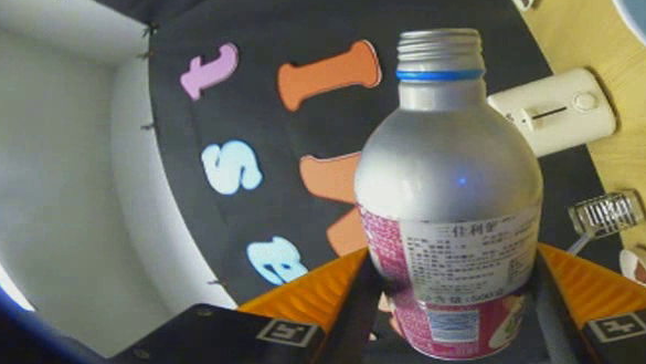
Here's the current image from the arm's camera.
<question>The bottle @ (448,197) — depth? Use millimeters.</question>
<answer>90 mm</answer>
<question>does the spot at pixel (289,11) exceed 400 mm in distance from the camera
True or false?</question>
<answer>True</answer>
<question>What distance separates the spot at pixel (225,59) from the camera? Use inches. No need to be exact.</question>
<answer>35 in</answer>
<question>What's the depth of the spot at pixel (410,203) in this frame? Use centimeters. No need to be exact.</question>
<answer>10 cm</answer>
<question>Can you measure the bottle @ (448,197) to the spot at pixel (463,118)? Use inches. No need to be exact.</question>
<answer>1 in</answer>
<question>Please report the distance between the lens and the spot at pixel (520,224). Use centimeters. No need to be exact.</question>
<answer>9 cm</answer>
